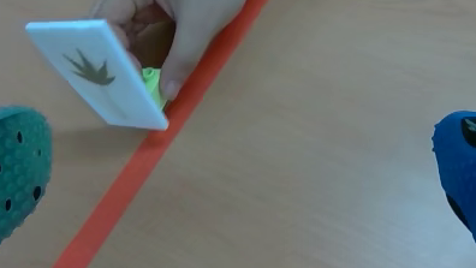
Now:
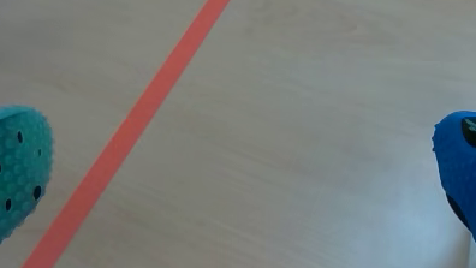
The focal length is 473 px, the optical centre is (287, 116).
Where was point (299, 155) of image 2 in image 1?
[365, 132]
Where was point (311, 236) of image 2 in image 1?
[377, 217]
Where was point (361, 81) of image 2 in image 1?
[431, 56]
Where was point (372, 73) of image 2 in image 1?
[443, 49]
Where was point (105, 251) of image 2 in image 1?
[162, 220]
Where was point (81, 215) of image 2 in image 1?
[138, 182]
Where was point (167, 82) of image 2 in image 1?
[226, 49]
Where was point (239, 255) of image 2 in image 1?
[301, 233]
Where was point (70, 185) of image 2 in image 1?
[127, 151]
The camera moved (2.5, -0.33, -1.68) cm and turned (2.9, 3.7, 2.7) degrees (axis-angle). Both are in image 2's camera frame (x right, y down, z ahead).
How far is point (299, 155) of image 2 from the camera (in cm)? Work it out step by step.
Match in image 1: (365, 132)
Lens distortion: small
Corrected for the turn = (365, 132) rotated by (-2.9, -3.7, -2.7) degrees = (335, 153)
Disparity in x = 335 - 299 = 36 px
Pixels from centre = 335 - 287 = 48 px
Depth = (focal length * move right - pixels from centre * move ahead) / disparity = (473 * 2.5 - 48 * (-1.68)) / 36 = (1182.5 - (-80.64)) / 36 = 1263.14 / 36 = 35.1 cm
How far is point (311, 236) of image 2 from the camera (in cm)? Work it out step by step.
Match in image 1: (377, 217)
Lens distortion: small
Corrected for the turn = (377, 217) rotated by (-2.9, -3.7, -2.7) degrees = (352, 237)
Disparity in x = 352 - 311 = 41 px
Pixels from centre = 352 - 287 = 65 px
Depth = (focal length * move right - pixels from centre * move ahead) / disparity = (473 * 2.5 - 65 * (-1.68)) / 41 = (1182.5 - (-109.2)) / 41 = 1291.7 / 41 = 31.5 cm
